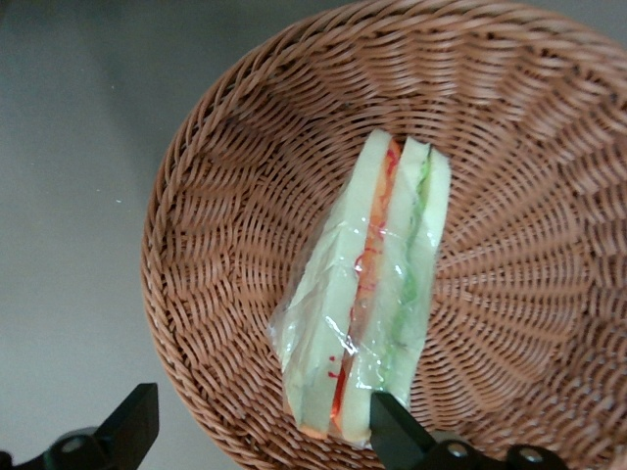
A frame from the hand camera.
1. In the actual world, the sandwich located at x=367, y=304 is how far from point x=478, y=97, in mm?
I get 133 millimeters.
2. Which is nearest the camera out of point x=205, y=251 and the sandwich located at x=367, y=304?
The sandwich located at x=367, y=304 is nearer.
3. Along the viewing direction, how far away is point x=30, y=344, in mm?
315 millimeters.
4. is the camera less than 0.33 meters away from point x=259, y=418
Yep.
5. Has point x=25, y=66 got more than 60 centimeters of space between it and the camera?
Nope.
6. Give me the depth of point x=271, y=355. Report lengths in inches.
10.4 inches or so.
